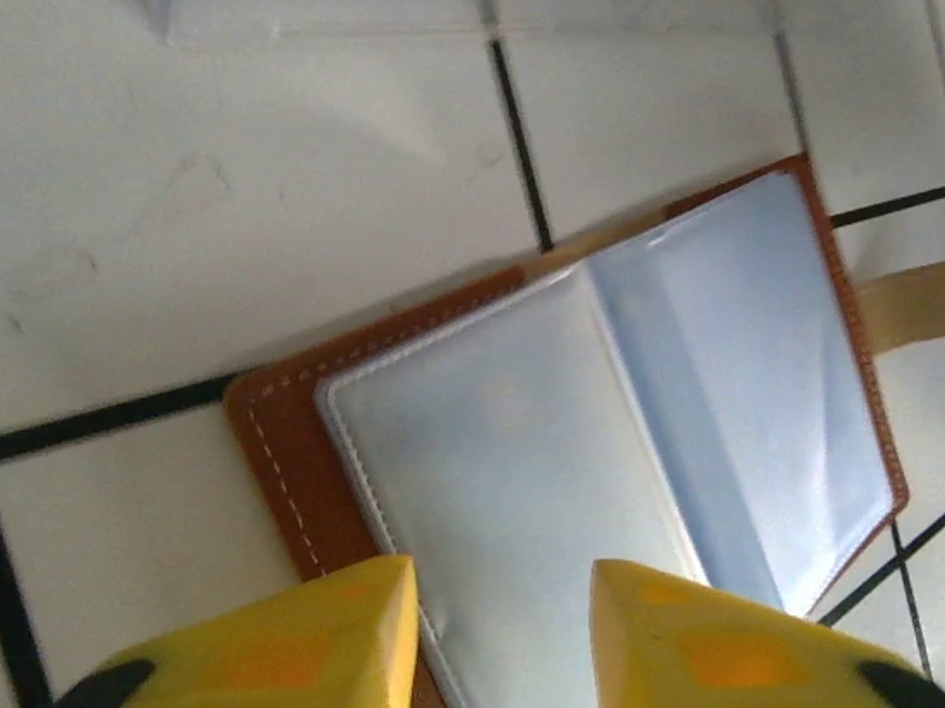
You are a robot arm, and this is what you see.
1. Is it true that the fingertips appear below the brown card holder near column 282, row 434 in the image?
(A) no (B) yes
B
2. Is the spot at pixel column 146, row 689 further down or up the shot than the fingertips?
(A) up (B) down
B
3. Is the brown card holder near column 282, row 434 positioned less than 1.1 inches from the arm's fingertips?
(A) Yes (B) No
B
